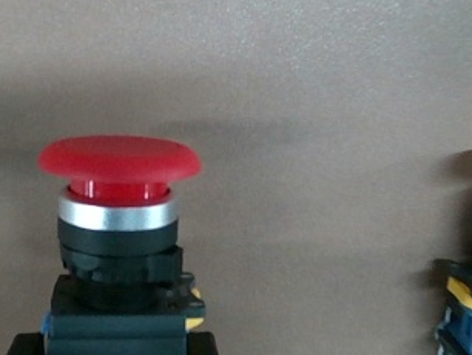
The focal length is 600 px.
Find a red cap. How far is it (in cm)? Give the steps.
Pixel: (113, 169)
Edges: (45, 171), (199, 171)
Apparent size = 199 - 45 = 154 px
Physical size ≈ 3.6 cm
Depth = focal length * physical size / apparent size = 600 * 3.6 / 154 = 14.0 cm
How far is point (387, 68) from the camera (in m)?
0.172
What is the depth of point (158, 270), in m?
0.138
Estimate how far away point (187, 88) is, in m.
0.175
